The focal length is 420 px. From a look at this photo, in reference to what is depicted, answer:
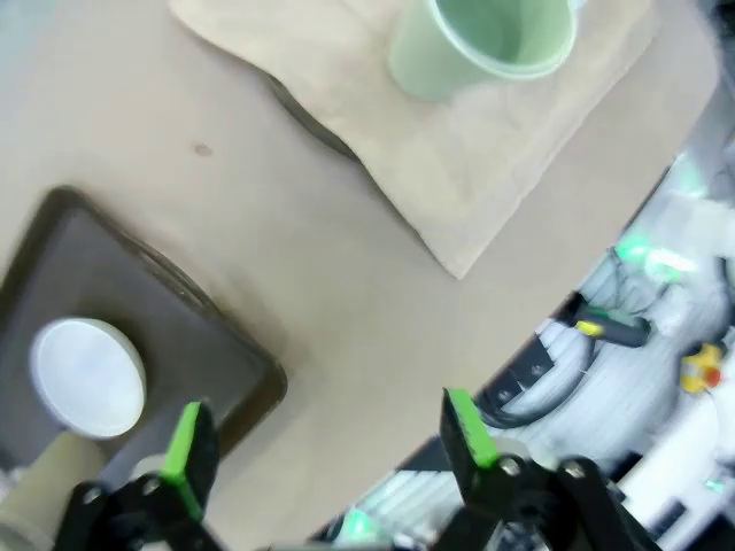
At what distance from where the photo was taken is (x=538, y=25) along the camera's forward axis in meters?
0.20

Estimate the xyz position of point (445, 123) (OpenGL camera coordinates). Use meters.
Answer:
(0.073, 0.137, -0.331)

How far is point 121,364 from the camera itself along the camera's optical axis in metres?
0.32

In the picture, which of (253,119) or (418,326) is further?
(418,326)

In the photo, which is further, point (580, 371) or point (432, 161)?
point (580, 371)

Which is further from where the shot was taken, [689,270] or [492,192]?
[689,270]

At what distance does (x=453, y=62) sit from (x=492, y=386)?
1.586 feet

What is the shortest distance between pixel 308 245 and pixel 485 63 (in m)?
0.22

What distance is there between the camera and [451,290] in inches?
15.24

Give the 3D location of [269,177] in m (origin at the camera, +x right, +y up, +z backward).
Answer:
(-0.076, 0.090, -0.338)

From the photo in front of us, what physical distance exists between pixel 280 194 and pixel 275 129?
0.06 m

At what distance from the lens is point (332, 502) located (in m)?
0.44

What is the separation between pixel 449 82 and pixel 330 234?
167 millimetres

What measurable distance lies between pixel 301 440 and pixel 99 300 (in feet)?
0.81

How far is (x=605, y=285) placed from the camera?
1.895 ft

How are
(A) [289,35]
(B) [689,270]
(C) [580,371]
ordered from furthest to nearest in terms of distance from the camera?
(C) [580,371], (B) [689,270], (A) [289,35]

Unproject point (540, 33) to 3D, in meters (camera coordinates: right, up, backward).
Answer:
(0.108, 0.149, -0.201)

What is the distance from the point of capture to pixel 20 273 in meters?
0.31

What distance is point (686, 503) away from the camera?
0.70 m

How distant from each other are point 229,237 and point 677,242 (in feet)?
2.00

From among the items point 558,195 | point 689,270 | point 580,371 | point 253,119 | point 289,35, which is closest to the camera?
point 289,35

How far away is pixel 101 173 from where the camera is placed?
314mm

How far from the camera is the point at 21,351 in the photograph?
339 millimetres
